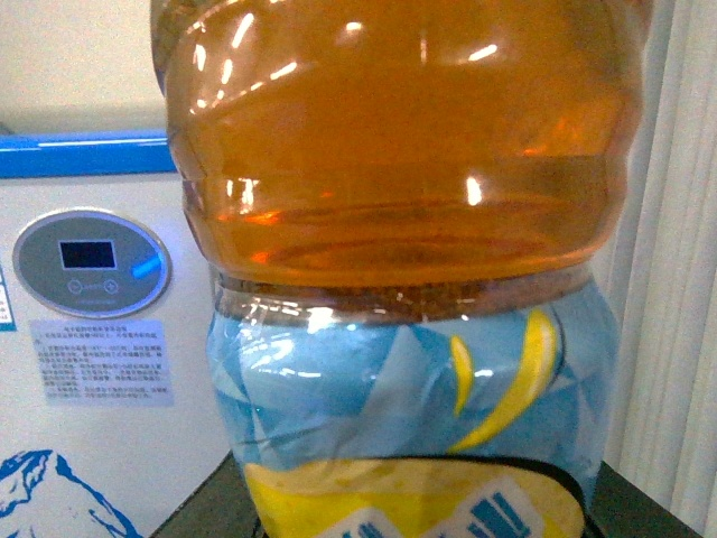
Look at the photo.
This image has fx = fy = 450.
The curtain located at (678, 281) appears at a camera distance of 462 mm.
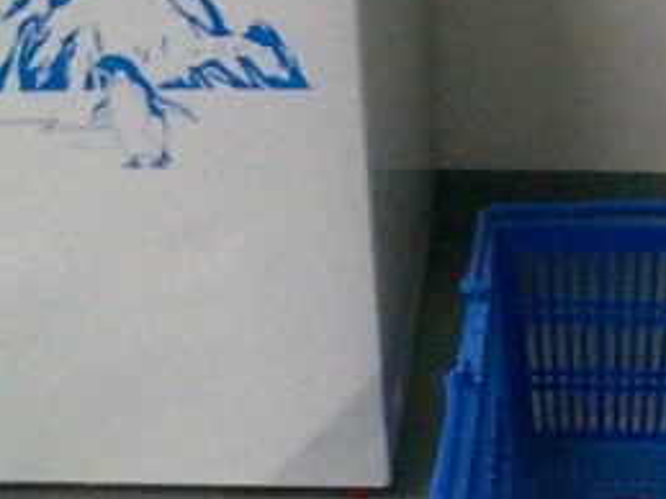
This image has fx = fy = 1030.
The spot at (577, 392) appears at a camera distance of 969 mm.
